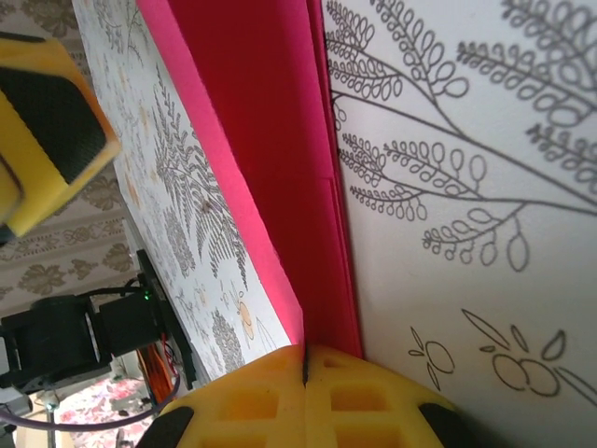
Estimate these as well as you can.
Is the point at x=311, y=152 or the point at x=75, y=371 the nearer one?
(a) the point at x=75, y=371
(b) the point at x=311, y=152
(b) the point at x=311, y=152
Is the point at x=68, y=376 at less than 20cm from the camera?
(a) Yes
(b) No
(b) No
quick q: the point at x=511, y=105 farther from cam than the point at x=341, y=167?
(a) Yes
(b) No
(b) No
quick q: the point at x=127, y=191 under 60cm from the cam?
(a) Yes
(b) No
(a) Yes
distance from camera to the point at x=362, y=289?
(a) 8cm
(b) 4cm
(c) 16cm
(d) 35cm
(a) 8cm
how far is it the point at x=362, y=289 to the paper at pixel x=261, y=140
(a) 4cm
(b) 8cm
(a) 4cm
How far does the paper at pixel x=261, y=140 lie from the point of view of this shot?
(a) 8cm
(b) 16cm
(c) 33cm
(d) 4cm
(a) 8cm
